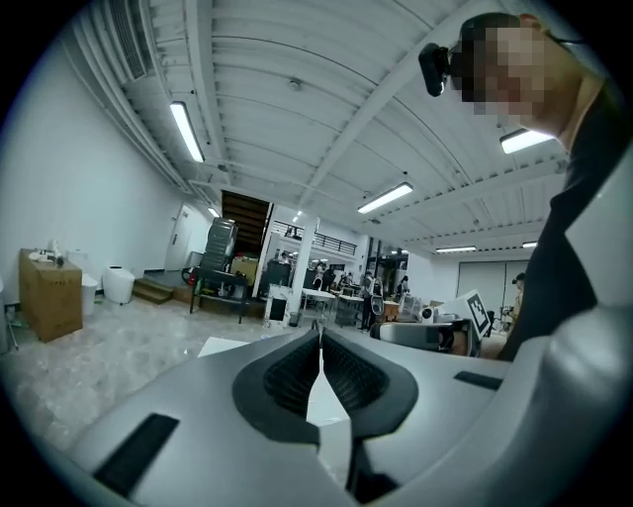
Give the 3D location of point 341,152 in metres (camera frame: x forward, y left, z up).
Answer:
(1.635, -0.278, 1.291)

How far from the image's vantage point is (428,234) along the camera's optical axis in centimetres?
375.2

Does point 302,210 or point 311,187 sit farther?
point 302,210

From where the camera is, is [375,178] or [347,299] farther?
[347,299]

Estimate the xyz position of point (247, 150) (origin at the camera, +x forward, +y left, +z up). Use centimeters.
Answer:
(204.6, 119.4, 175.8)

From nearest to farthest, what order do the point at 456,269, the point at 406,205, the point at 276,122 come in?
the point at 276,122
the point at 406,205
the point at 456,269

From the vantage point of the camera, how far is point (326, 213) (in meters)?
3.760

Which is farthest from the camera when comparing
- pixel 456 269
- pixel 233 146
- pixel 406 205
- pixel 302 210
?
pixel 456 269

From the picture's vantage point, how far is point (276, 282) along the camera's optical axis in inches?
136.57

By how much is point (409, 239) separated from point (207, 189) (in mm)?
6212

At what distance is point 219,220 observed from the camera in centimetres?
303.9

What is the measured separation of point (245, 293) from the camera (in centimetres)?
263.7

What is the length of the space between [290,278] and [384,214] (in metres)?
2.850

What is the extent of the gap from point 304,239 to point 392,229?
263.1 centimetres

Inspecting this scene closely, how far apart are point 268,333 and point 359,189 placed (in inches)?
124.43

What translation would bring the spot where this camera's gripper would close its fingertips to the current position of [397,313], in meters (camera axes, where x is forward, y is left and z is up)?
(4.086, -2.421, -1.766)

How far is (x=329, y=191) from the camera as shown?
9.743ft

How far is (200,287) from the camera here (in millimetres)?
2660

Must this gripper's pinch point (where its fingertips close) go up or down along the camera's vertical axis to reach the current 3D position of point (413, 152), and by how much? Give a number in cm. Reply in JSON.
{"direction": "up", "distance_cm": 137.6}

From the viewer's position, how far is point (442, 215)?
2639 mm

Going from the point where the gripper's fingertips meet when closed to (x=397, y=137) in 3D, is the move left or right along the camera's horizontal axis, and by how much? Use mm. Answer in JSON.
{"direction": "right", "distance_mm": 914}

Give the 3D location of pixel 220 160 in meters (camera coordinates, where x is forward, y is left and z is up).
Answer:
(2.001, 1.678, 1.598)

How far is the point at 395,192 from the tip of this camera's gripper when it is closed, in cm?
239.3

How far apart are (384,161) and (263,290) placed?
3528mm

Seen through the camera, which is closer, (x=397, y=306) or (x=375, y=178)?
(x=375, y=178)

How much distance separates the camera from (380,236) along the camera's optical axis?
435.8 cm

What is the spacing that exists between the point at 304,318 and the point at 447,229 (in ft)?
14.144
